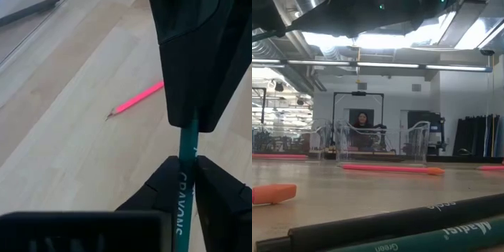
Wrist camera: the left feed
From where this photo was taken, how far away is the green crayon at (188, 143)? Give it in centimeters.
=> 9.6
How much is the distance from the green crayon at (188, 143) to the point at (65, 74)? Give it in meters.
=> 0.295
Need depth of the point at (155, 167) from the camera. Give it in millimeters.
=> 310
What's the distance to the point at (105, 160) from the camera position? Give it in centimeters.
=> 31.2
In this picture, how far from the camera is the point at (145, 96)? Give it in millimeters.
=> 345
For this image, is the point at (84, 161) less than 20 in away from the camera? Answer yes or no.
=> Yes.
